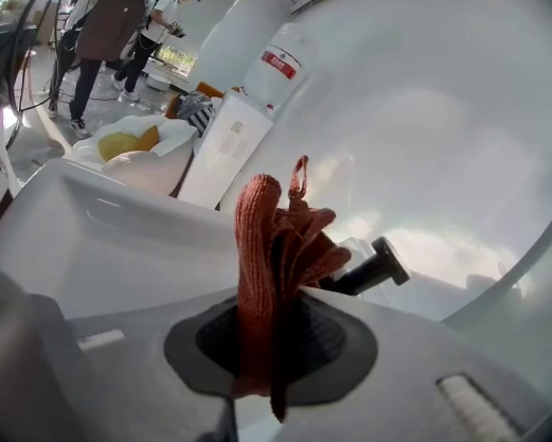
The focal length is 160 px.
Roughly how much farther back than the spot at column 378, row 109 is the spot at column 317, row 85? I need it in centimeters. Round it.
Answer: 26
What depth would a depth sensor at the camera report for the spot at column 255, row 246? I need it in centimeters. Round it.
Answer: 8
Would the spot at column 361, row 151 be more than 20 centimeters from the camera in this shot? (yes/no)
Answer: yes
Where along the depth axis is the spot at column 292, row 164, counting from the camera? I need it in centimeters. Round it.
Answer: 64
How far do you reckon the spot at column 317, row 85 is from the spot at column 378, row 109? I need it in centimeters. Round it.
Answer: 45
I'm trying to figure out if the spot at column 158, row 120 or the spot at column 254, row 116 is closer to the camera. Which?
Answer: spot at column 254, row 116
So how far is the spot at column 292, row 164 from the spot at column 361, row 151? I need it in centimeters. Round it.
Answer: 29
